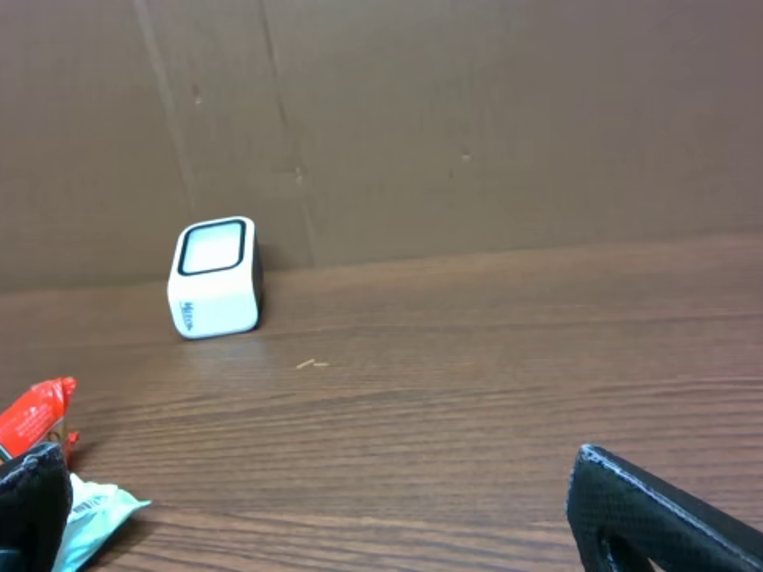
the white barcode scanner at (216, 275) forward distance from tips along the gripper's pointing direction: 40.8 cm
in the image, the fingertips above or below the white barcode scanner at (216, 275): Below
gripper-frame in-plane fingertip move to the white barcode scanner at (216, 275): Left 10.4 cm, then down 13.9 cm
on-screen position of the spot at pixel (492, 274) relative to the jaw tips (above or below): Above
